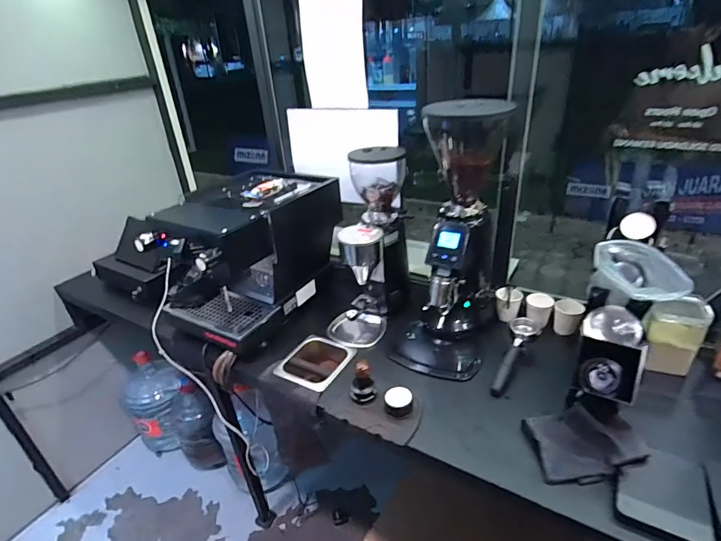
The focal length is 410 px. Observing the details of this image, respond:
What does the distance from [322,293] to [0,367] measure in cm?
121.1

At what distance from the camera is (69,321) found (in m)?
1.65

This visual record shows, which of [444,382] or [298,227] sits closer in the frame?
[444,382]

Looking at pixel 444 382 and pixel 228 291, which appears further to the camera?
pixel 228 291

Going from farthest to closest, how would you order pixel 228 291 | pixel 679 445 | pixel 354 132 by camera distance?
pixel 354 132 > pixel 228 291 > pixel 679 445

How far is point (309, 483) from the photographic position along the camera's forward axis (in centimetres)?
166.2

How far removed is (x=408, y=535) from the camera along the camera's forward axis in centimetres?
161.0

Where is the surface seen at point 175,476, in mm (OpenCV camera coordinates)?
(-835, 934, 1844)

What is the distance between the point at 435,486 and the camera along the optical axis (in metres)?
1.59

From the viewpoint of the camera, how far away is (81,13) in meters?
1.50

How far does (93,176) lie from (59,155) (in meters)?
0.13

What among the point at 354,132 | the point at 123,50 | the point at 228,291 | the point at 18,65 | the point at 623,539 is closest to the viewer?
the point at 623,539

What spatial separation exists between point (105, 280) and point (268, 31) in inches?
41.31

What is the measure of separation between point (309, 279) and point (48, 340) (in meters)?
1.11

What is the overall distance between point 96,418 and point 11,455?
12.34 inches

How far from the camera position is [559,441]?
80.5 cm

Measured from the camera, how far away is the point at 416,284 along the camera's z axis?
1331 millimetres

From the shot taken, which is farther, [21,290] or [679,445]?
[21,290]

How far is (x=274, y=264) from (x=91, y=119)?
45.66 inches

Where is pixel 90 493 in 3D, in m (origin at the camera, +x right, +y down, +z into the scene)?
(-1.196, 0.987, 1.804)

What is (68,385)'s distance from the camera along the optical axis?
5.667 feet

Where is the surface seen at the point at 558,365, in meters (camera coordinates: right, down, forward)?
(0.514, 0.247, 1.062)

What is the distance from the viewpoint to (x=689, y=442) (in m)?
0.86
